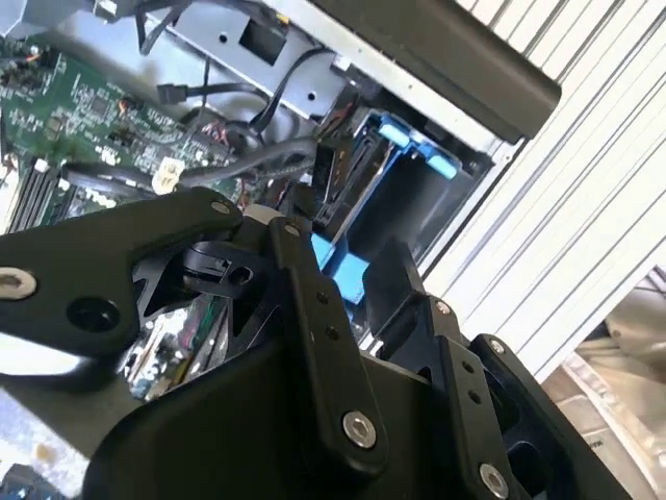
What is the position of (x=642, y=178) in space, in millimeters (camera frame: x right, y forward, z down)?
(295, 386, -67)

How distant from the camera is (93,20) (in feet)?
1.021

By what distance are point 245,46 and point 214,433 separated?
241 millimetres

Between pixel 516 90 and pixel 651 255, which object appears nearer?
pixel 516 90

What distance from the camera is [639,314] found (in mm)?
711

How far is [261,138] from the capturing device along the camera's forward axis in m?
0.338

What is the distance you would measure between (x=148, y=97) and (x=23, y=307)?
0.322m

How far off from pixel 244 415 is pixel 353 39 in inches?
6.69

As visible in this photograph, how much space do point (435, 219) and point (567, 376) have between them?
1.737 ft

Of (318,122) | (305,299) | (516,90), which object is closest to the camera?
(305,299)

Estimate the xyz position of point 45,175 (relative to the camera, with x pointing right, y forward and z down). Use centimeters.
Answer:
(-22.9, 32.6, -5.9)

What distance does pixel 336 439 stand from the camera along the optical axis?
6.0 cm

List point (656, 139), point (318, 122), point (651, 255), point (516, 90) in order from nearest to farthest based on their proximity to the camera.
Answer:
point (516, 90) < point (318, 122) < point (656, 139) < point (651, 255)

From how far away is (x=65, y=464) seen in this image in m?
0.055

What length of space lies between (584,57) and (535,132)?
215 millimetres

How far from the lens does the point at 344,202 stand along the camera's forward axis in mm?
229

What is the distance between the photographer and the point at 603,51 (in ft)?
1.134

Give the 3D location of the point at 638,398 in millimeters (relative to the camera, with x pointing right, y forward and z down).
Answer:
(482, 641, 235)

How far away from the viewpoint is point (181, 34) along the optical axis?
240mm

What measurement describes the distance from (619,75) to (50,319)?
1.453 feet

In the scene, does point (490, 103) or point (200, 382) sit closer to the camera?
point (200, 382)

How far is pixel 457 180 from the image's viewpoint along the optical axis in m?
0.240

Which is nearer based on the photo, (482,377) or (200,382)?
(200,382)
